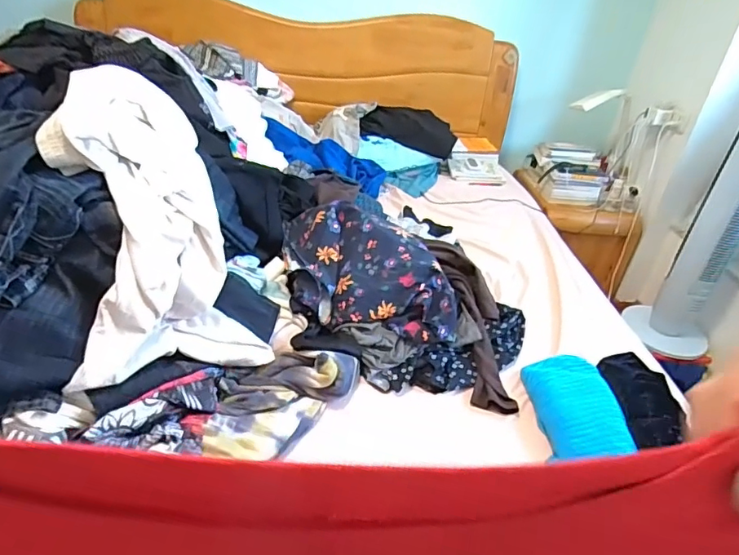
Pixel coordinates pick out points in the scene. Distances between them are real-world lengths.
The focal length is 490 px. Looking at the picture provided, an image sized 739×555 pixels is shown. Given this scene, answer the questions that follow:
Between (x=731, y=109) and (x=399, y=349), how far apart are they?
5.031 ft

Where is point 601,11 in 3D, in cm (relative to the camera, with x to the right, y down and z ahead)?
(95.6, -109.4, 203.6)

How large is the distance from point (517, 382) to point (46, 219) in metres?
0.91

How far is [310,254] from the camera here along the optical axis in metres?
1.16

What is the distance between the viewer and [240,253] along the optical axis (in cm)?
110.8

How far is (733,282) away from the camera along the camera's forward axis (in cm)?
162.2

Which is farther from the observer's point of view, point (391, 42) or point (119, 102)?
point (391, 42)

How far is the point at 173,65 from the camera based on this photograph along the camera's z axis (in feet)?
3.19

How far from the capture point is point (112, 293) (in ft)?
2.50

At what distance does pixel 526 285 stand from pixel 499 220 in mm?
383

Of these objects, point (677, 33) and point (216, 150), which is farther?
point (677, 33)

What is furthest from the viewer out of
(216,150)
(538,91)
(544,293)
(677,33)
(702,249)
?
(538,91)

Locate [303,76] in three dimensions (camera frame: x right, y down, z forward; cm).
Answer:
(-25.8, -79.0, 194.2)

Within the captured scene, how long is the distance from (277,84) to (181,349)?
1347 millimetres

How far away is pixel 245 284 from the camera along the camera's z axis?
1.04 metres

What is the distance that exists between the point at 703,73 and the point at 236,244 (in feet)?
5.50

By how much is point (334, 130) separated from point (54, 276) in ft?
4.11

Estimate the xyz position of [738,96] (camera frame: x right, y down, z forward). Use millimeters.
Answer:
(1249, -611, 1672)

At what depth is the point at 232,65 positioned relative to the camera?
179.8 cm

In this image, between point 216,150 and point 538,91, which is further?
point 538,91

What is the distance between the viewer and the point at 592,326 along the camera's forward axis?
1207 millimetres

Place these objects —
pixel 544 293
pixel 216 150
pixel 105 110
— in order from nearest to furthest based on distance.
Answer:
1. pixel 105 110
2. pixel 216 150
3. pixel 544 293

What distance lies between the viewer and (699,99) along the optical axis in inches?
67.32
